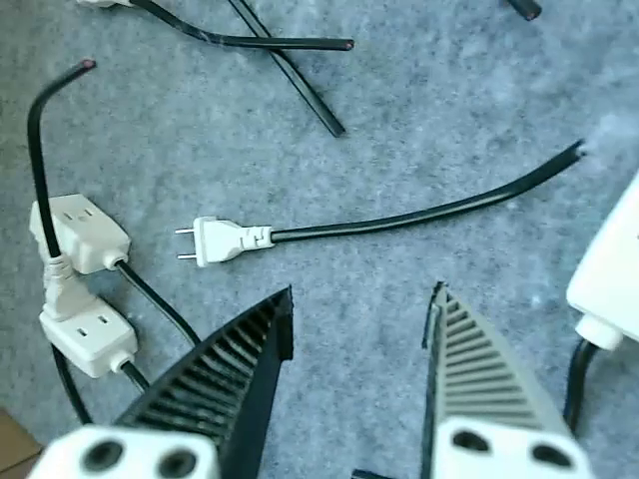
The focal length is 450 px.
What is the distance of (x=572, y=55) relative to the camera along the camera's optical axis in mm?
145

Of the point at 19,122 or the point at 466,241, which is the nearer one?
the point at 466,241

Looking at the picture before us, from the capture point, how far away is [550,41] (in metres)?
0.15

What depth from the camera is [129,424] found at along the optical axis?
79 millimetres

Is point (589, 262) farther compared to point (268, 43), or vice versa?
point (268, 43)

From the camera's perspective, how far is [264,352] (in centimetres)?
10.4

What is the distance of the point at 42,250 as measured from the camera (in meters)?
0.24

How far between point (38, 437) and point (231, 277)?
0.21 meters

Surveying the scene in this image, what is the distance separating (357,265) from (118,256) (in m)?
0.13

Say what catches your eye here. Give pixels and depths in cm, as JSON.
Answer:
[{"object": "loose white two-prong plug", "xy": [214, 240], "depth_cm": 21.2}]

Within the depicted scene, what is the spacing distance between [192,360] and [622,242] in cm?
11.6

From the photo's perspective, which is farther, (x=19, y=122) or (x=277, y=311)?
(x=19, y=122)

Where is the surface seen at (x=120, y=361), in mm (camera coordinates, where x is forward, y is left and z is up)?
(233, 102, -63)

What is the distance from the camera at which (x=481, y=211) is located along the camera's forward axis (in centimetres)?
16.2

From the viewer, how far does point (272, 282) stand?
208 millimetres

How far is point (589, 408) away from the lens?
150mm

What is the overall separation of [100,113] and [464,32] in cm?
20.1

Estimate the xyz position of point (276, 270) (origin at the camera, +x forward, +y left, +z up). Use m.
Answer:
(0.207, 0.020, -0.014)
